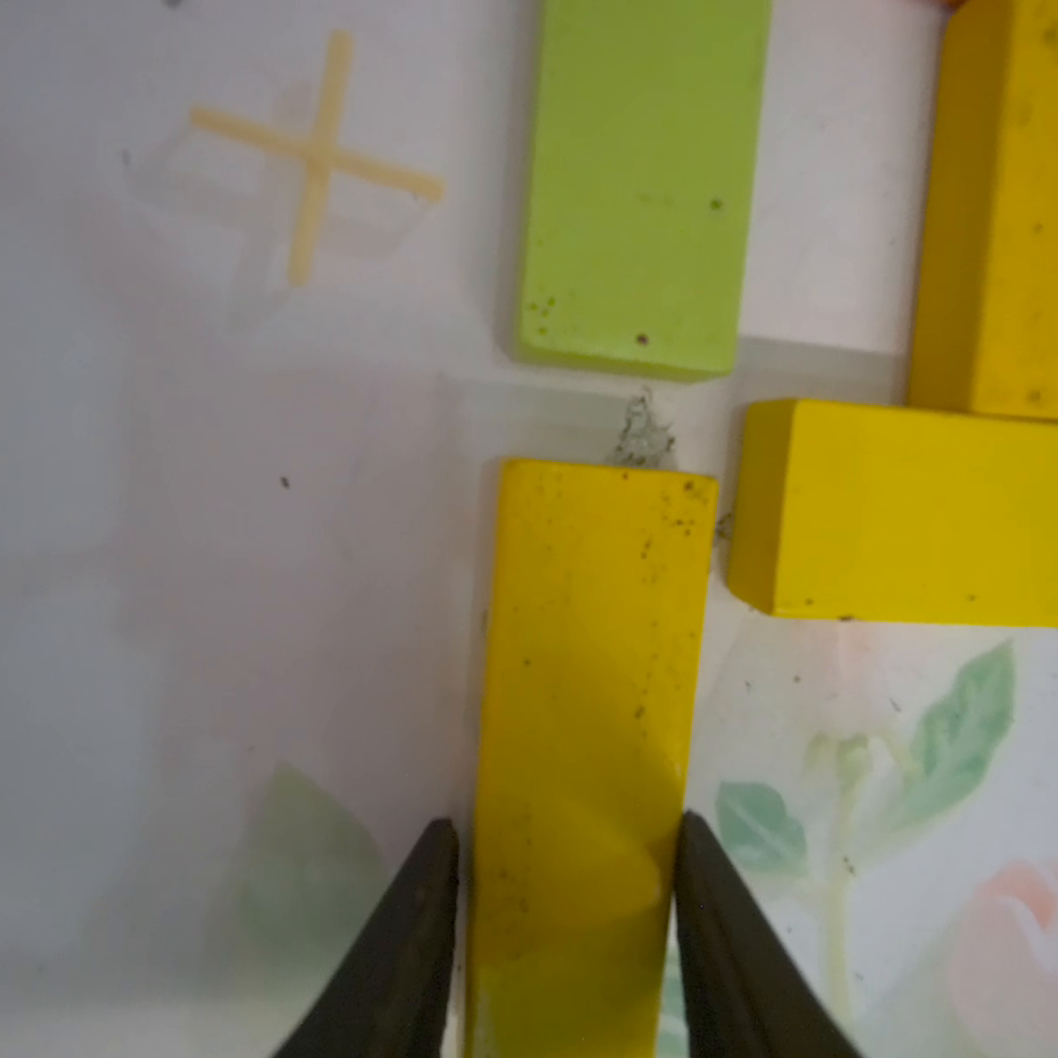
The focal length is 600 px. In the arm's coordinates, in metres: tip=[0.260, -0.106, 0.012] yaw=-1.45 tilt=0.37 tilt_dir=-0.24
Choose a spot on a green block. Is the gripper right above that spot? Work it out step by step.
Green block: at (638, 186)
Going straight down, the gripper lands at: (573, 854)
Error right in the picture ≈ 0.007 m
Error up in the picture ≈ 0.092 m
Picture right, in the arm's axes = (cos(yaw), sin(yaw)) = (cos(-1.45), sin(-1.45)) = (0.121, -0.993)
Picture up, in the arm's axes = (-sin(yaw), cos(yaw)) = (0.993, 0.121)
Move = error right · picture right + error up · picture up = 0.007 · (0.121, -0.993) + 0.092 · (0.993, 0.121) = (0.092, 0.004) m
New position = tip + move = (0.260, -0.106) + (0.092, 0.004) = (0.352, -0.102) m
Distance to move = √(0.092² + 0.004²) = 0.092 m
Lined up (within 0.02 m)? 0.092 ≥ 0.02, so no
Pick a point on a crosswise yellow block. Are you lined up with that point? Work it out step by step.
Crosswise yellow block: at (939, 517)
Going straight down, the gripper lands at: (573, 854)
Error right in the picture ≈ 0.053 m
Error up in the picture ≈ 0.050 m
Picture right, in the arm's axes = (cos(yaw), sin(yaw)) = (cos(-1.45), sin(-1.45)) = (0.121, -0.993)
Picture up, in the arm's axes = (-sin(yaw), cos(yaw)) = (0.993, 0.121)
Move = error right · picture right + error up · picture up = 0.053 · (0.121, -0.993) + 0.050 · (0.993, 0.121) = (0.056, -0.047) m
New position = tip + move = (0.260, -0.106) + (0.056, -0.047) = (0.316, -0.153) m
Distance to move = √(0.056² + (-0.047)²) = 0.073 m
Lined up (within 0.02 m)? 0.073 ≥ 0.02, so no
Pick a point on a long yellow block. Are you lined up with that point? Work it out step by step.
Long yellow block: at (592, 702)
Going straight down, the gripper lands at: (573, 854)
Error right in the picture ≈ 0.001 m
Error up in the picture ≈ 0.027 m
Picture right, in the arm's axes = (cos(yaw), sin(yaw)) = (cos(-1.45), sin(-1.45)) = (0.121, -0.993)
Picture up, in the arm's axes = (-sin(yaw), cos(yaw)) = (0.993, 0.121)
Move = error right · picture right + error up · picture up = 0.001 · (0.121, -0.993) + 0.027 · (0.993, 0.121) = (0.027, 0.002) m
New position = tip + move = (0.260, -0.106) + (0.027, 0.002) = (0.287, -0.104) m
Distance to move = √(0.027² + 0.002²) = 0.027 m
Lined up (within 0.02 m)? 0.027 ≥ 0.02, so no
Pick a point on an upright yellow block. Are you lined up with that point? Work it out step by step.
Upright yellow block: at (1039, 203)
Going straight down, the gripper lands at: (573, 854)
Error right in the picture ≈ 0.068 m
Error up in the picture ≈ 0.093 m
Picture right, in the arm's axes = (cos(yaw), sin(yaw)) = (cos(-1.45), sin(-1.45)) = (0.121, -0.993)
Picture up, in the arm's axes = (-sin(yaw), cos(yaw)) = (0.993, 0.121)
Move = error right · picture right + error up · picture up = 0.068 · (0.121, -0.993) + 0.093 · (0.993, 0.121) = (0.101, -0.056) m
New position = tip + move = (0.260, -0.106) + (0.101, -0.056) = (0.361, -0.162) m
Distance to move = √(0.101² + (-0.056)²) = 0.115 m
Lined up (within 0.02 m)? 0.115 ≥ 0.02, so no
